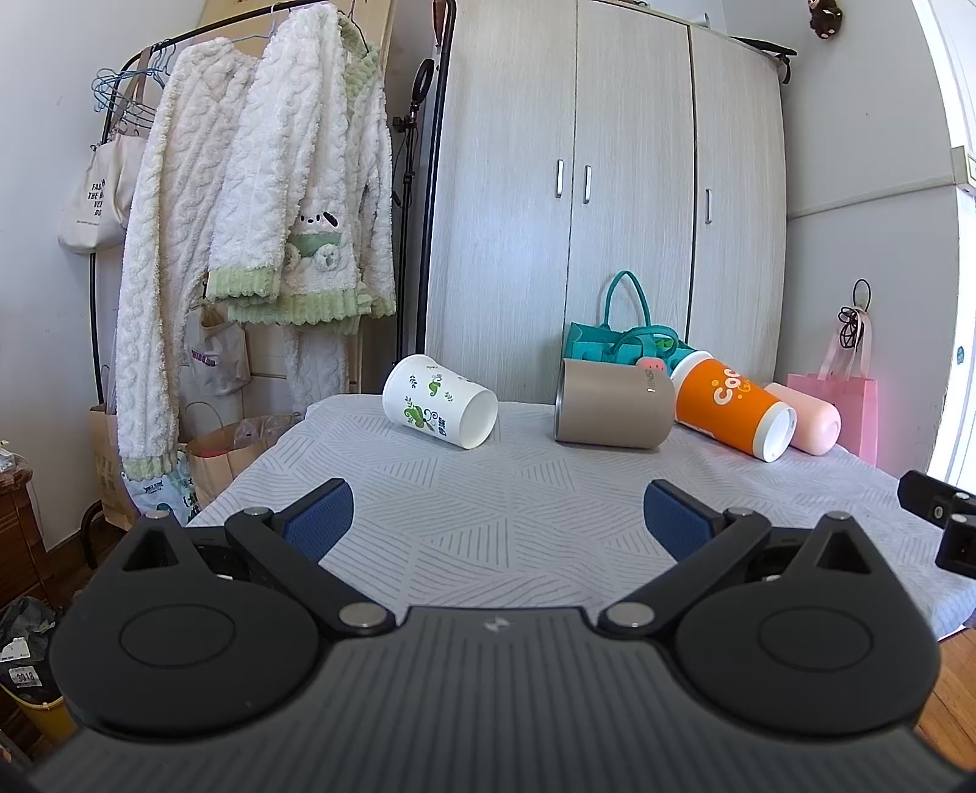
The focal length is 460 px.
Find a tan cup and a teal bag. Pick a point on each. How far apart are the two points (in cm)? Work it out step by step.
Tan cup: at (604, 403), depth ~ 38.4 cm
Teal bag: at (587, 342), depth ~ 94.2 cm
Offset across the image ~ 14.2 cm
Depth offset = 94.2 - 38.4 = 55.8 cm
Total distance = sqrt(offset across the image**2 + depth offset**2) = sqrt(14.2**2 + 55.8**2) = 57.6 cm
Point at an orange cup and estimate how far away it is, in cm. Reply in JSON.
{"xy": [720, 403], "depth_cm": 42.5}
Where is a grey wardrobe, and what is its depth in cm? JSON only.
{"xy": [608, 138], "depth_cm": 104.7}
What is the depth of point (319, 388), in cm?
106.8
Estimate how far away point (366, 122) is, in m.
0.888
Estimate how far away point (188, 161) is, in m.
0.679
